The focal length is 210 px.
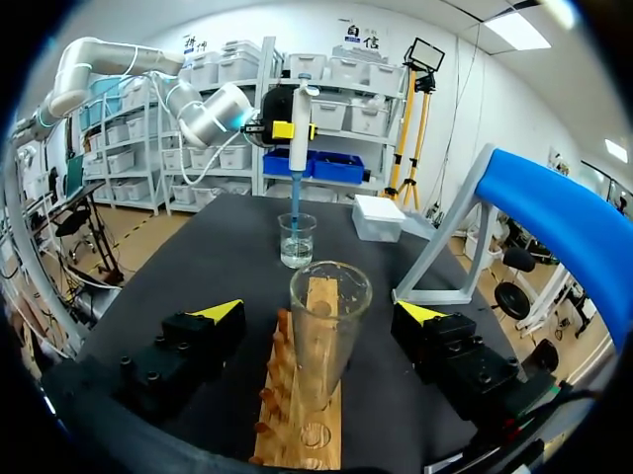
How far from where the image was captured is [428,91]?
1358 millimetres

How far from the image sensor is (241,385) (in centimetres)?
17.3

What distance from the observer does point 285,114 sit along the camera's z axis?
333 millimetres

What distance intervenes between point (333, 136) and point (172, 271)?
2093 millimetres

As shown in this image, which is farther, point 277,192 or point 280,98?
point 277,192

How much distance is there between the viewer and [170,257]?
33.9 cm

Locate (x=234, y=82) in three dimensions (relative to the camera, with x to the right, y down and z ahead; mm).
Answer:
(-728, -1258, 1324)

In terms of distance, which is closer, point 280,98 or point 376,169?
point 280,98

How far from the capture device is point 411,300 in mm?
303

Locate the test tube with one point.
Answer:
[327,331]

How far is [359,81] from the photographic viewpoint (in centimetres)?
136.7

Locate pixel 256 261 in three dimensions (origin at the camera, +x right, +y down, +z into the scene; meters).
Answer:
(-0.119, 0.056, 0.372)

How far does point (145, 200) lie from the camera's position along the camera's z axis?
196.2 centimetres

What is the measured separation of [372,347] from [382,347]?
14 millimetres

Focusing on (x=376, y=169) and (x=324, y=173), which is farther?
(x=376, y=169)

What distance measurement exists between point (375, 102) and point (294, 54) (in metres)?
0.764

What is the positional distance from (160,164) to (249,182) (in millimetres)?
1079

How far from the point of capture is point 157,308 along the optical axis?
0.232 metres
